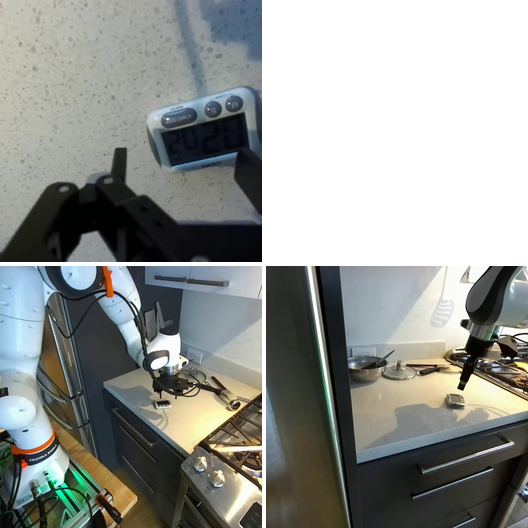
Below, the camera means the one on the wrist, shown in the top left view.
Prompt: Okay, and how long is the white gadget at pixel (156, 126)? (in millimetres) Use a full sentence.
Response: Based on the photo, the length of the white gadget at pixel (156, 126) is estimated at 88 millimetres.

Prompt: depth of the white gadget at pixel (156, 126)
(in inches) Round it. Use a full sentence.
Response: The white gadget at pixel (156, 126) appears at a camera distance of 8 inches.

